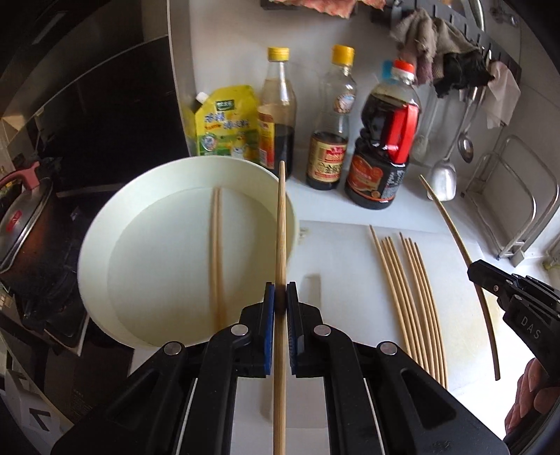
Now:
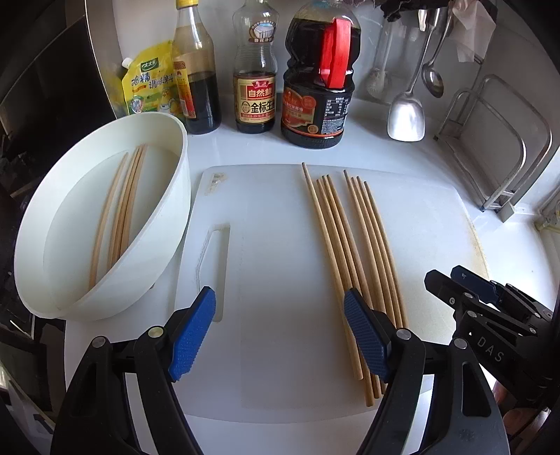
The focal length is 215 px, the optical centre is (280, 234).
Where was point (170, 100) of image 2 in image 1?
[245, 145]
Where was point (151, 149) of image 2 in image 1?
[233, 193]
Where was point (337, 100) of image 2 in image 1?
[397, 172]
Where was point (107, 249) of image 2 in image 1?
[204, 286]
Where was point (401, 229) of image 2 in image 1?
[439, 279]
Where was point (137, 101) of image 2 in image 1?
[209, 139]
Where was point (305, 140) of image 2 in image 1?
[367, 202]
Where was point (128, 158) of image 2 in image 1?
[208, 196]
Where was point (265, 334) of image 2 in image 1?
hidden
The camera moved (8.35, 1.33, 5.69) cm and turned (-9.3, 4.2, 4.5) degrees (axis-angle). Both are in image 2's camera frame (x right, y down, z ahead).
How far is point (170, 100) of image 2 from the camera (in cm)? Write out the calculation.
In image 1: (245, 145)
Lens distortion: too large to triangulate
Depth ≈ 29.0 cm
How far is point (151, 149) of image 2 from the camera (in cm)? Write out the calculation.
In image 1: (233, 193)
Lens distortion: too large to triangulate
Depth ≈ 25.6 cm
